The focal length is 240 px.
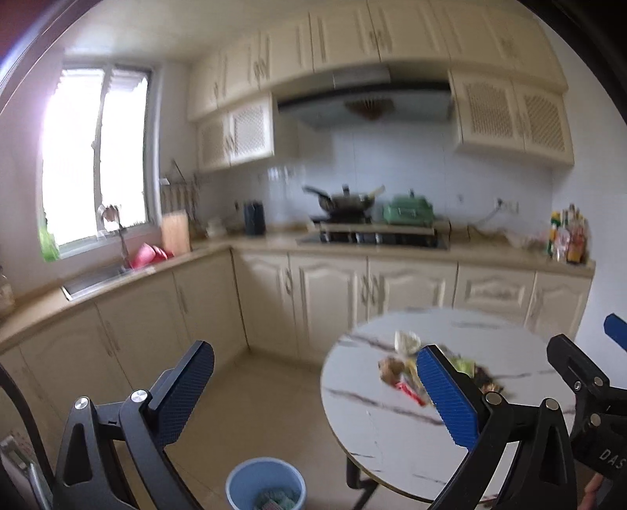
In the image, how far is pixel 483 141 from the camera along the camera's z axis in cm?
97.4

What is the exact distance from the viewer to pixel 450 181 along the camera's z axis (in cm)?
138.7

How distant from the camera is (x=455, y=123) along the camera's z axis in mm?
1032

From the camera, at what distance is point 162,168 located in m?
1.47

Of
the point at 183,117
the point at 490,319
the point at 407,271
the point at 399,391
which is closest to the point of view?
the point at 399,391

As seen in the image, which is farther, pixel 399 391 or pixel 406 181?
pixel 406 181

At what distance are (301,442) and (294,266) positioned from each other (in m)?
0.89

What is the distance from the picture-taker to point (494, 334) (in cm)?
42.1

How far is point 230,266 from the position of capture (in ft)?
4.86

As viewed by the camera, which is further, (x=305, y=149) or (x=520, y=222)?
(x=305, y=149)

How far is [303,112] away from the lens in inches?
50.38

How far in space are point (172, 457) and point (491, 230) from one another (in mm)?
2195

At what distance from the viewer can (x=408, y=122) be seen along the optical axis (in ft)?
4.52

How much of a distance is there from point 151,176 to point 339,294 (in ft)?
5.15

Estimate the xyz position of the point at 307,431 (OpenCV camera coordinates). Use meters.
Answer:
(-0.034, 0.727, 1.047)

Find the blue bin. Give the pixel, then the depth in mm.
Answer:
(266, 486), 656 mm

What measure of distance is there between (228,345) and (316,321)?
0.59 m

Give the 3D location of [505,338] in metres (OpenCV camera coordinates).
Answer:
(0.390, 0.124, 0.400)
